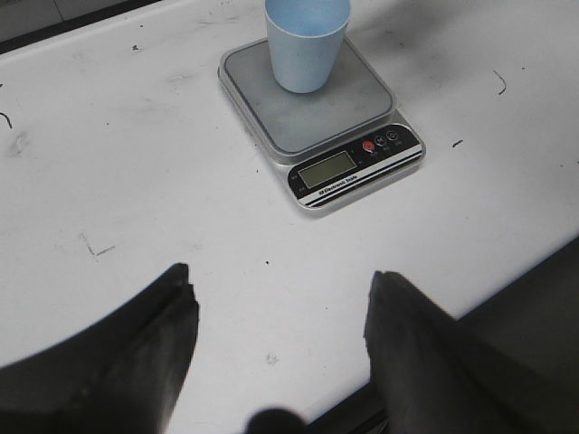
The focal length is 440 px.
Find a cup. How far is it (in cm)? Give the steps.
Location: (310, 22)
Endpoints: (269, 46), (339, 46)
Span in pixels = 339 − 269 = 70 px
Actual span ≈ 6.3 cm
Depth = focal length × actual span ÷ span in pixels = 440 × 6.3 ÷ 70 = 39.6 cm
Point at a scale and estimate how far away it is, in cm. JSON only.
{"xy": [336, 142], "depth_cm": 42.9}
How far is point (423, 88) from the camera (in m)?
0.505
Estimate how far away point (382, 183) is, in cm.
43.8
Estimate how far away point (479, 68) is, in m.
0.524
